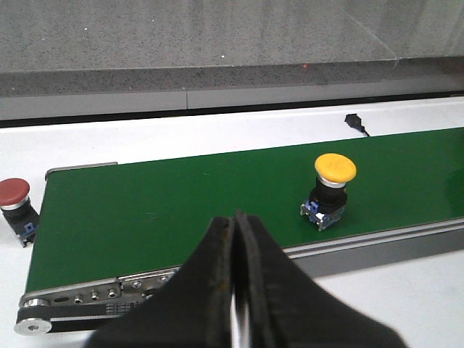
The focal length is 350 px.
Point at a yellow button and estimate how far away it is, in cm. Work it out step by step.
Pixel: (334, 167)
Edges: (315, 161), (355, 174)
Size in pixels = √((355 − 315)² + (174 − 161)²) = 42 px
Real size ≈ 3.8 cm
Depth = focal length × real size ÷ size in pixels = 350 × 3.8 ÷ 42 = 31.7 cm
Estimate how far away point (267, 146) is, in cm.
57.3
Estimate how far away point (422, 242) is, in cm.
41.0
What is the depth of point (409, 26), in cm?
74.2
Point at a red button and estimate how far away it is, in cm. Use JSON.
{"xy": [13, 188], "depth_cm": 37.9}
